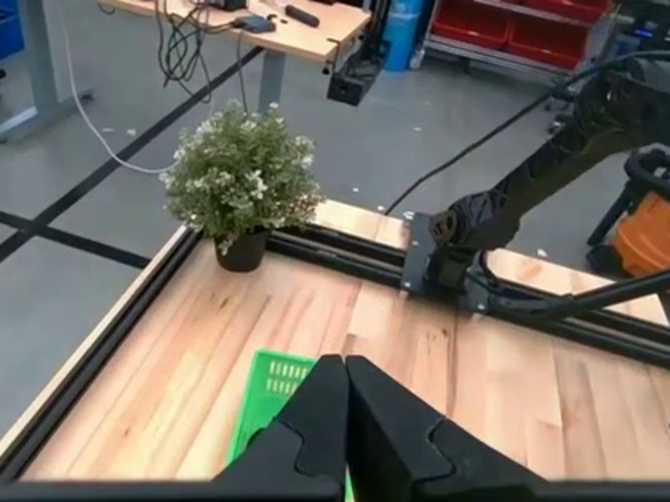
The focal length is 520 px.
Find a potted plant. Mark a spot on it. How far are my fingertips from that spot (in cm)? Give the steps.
Where the fingertips would meet: at (346, 382), depth ≈ 11.0 cm
Potted plant: at (242, 189), depth ≈ 60.5 cm
Ahead = object depth − fingertip depth = 60.5 − 11.0 = 49.5 cm
Right of the fingertips ≈ -7.6 cm
Down from the fingertips ≈ -13.9 cm
Distance = √(ahead² + right² + down²) = √(49.5² + (-7.6)² + (-13.9)²) = 52.0 cm
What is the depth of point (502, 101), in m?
4.09
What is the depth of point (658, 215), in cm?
225.0
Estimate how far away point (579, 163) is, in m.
0.49
